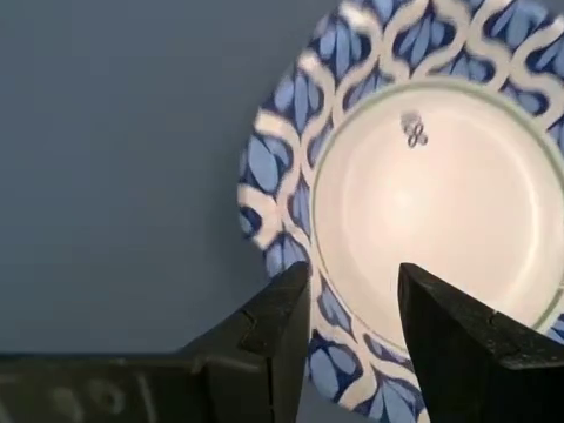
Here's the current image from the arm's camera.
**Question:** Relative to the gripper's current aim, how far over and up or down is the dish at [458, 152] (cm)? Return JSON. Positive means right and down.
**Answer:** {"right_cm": 5.3, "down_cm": -1.9}

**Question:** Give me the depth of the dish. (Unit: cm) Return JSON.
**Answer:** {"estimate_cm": 17.6}

